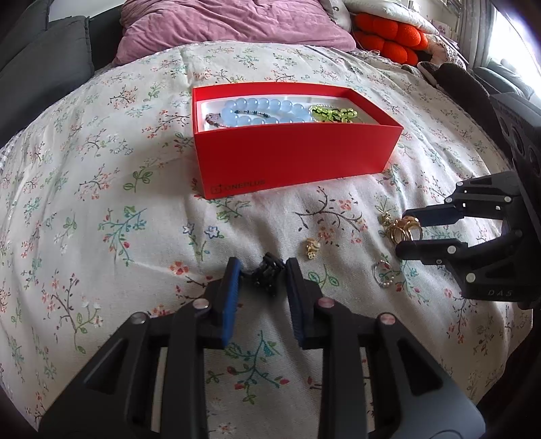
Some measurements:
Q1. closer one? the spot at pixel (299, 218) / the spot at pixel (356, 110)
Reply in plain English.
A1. Going with the spot at pixel (299, 218).

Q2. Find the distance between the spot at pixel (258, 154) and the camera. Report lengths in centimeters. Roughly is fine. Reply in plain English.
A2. Roughly 13 cm.

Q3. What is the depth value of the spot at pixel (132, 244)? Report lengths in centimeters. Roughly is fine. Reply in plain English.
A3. I'd estimate 12 cm.

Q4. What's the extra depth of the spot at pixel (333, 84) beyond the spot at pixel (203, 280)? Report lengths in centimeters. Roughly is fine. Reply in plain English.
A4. Depth difference is 20 cm.

